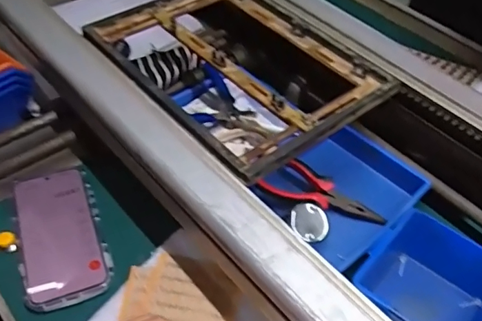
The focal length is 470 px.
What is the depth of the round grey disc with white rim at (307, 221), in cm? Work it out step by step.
Edges: (309, 202), (309, 243)
Real size: about 4.1 cm
Size in the image = 243 - 202 = 41 px
Distance from the camera = focal length * real size / size in the image = 470 * 4.1 / 41 = 47.0 cm
